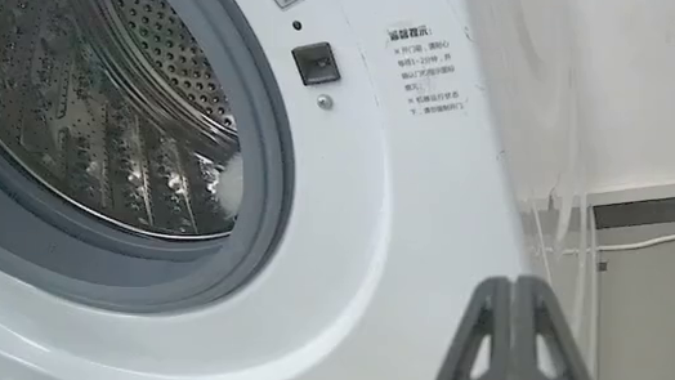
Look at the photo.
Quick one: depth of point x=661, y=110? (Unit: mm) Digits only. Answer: 798
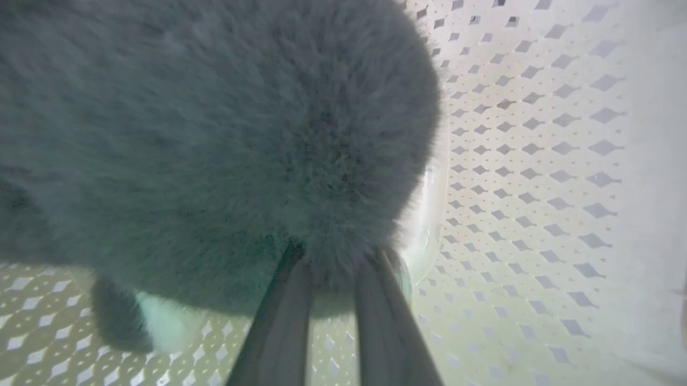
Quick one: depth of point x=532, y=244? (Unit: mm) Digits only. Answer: 135
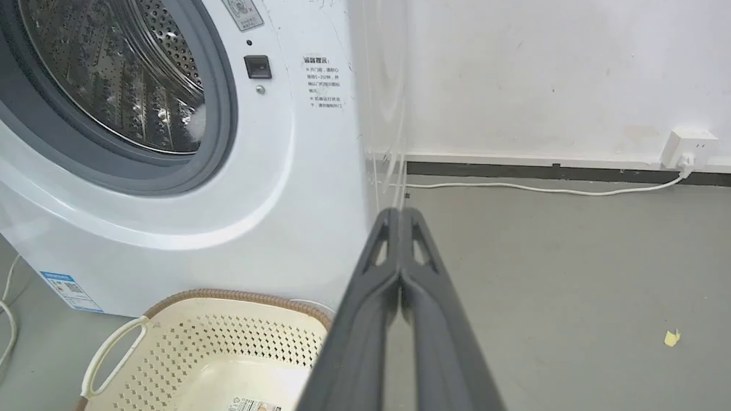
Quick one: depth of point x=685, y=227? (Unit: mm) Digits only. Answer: 757
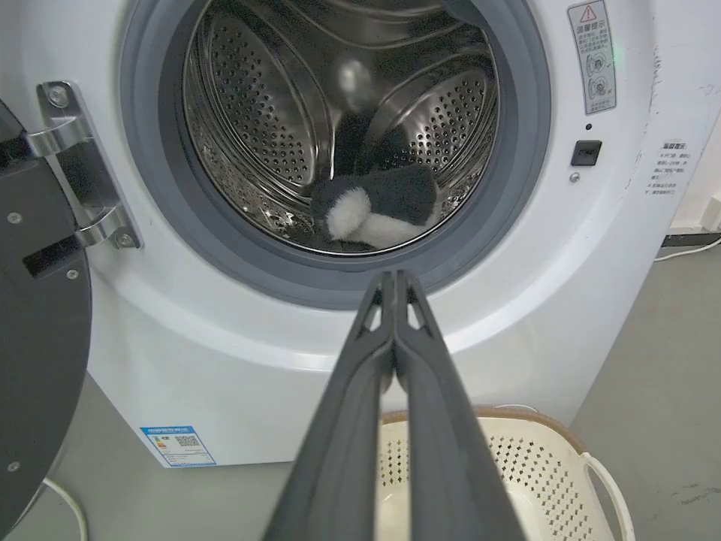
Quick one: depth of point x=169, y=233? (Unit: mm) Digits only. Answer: 350
